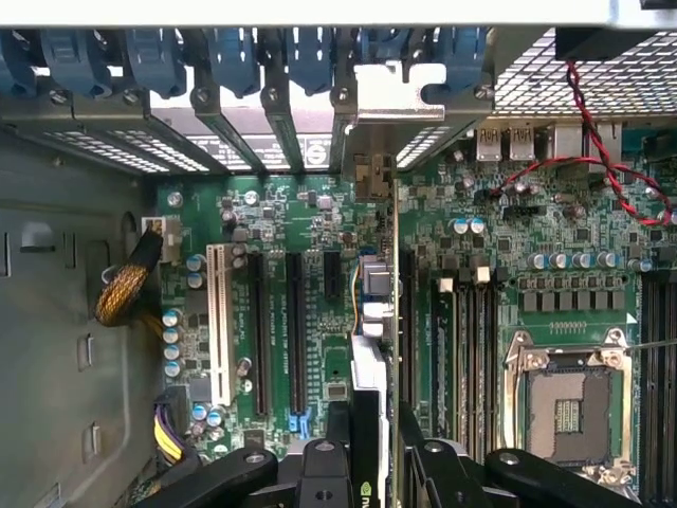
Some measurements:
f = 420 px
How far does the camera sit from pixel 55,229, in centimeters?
Looks like 15.4 centimeters.
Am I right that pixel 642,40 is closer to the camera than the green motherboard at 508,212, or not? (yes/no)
Yes.
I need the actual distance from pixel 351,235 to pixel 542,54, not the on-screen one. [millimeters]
roughly 126 millimeters
